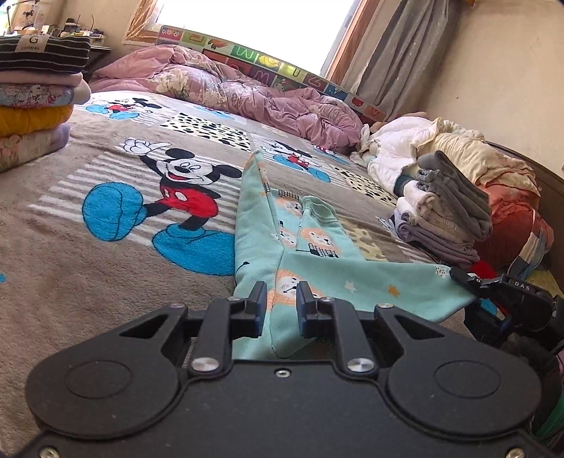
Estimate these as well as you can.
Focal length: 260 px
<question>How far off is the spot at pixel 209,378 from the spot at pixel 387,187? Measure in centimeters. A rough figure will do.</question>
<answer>I get 107 cm.</answer>
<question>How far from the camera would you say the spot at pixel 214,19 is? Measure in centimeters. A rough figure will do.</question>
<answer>Estimated at 130 cm.</answer>
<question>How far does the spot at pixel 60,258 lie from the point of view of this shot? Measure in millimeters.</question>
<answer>It's 161 mm away.</answer>
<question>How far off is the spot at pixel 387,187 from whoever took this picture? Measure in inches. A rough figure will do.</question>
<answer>I'd say 40 in.</answer>
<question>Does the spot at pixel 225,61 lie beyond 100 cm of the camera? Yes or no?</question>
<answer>yes</answer>
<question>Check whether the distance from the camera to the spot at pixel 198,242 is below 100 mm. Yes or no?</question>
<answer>no</answer>
